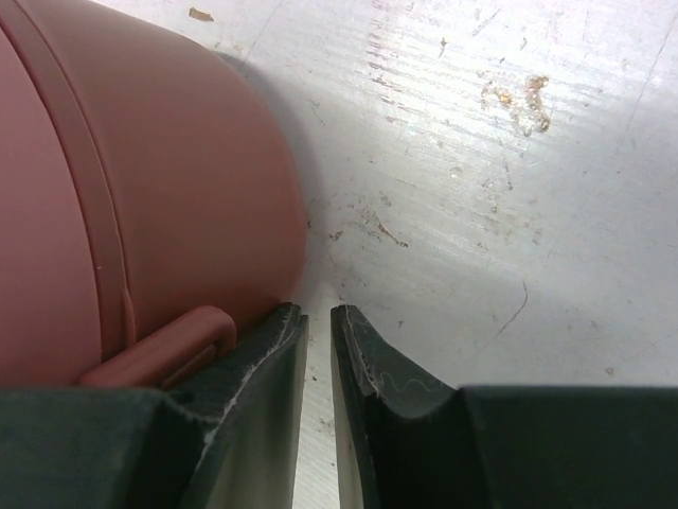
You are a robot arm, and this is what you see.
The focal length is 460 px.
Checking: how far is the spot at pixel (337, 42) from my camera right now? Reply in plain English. Depth: 6.1 inches.
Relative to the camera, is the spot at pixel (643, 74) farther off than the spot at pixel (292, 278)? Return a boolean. false
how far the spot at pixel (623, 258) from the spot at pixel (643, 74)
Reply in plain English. They're about 1.9 inches apart.
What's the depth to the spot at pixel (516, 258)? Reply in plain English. Close to 5.6 inches.
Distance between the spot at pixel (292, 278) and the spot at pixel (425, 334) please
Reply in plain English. Best guess: 2.0 inches.
